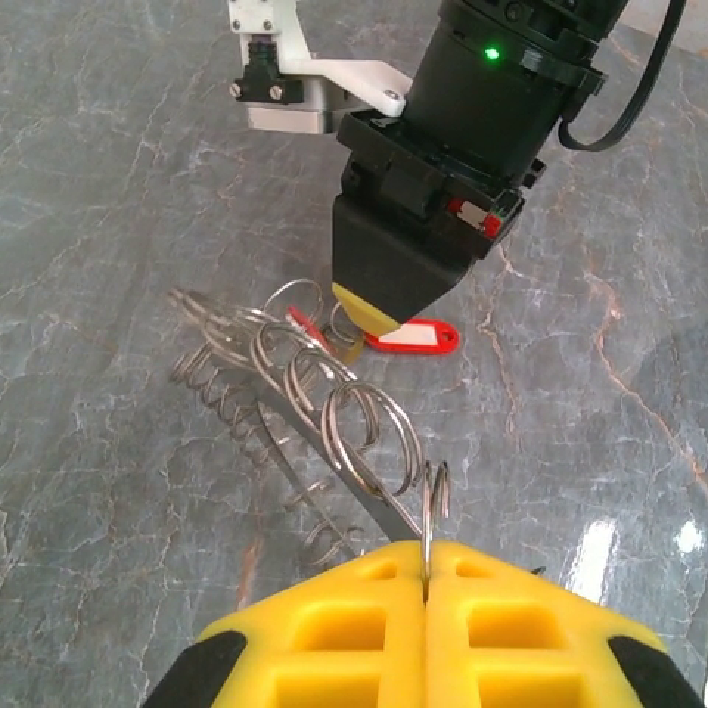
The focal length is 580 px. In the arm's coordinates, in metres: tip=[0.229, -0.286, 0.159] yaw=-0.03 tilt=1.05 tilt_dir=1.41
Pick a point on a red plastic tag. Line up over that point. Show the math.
Red plastic tag: at (413, 337)
Spot straight below the gripper: (342, 661)
Gap right in the image ≈ 0.024 m
Gap up in the image ≈ 0.144 m
Image right, in the arm's axes = (cos(yaw), sin(yaw)) = (cos(-0.03), sin(-0.03)) = (1.000, -0.030)
Image up, in the arm's axes = (-sin(yaw), cos(yaw)) = (0.030, 1.000)
Move = gap right * image right + gap up * image up = 0.024 * (1.000, -0.030) + 0.144 * (0.030, 1.000) = (0.028, 0.143) m
New position = tip + move = (0.229, -0.286) + (0.028, 0.143) = (0.257, -0.143) m
Distance to move = sqrt(0.028^2 + 0.143^2) = 0.146 m
Already lined up (within 0.02 m)? 0.146 >= 0.02, so no
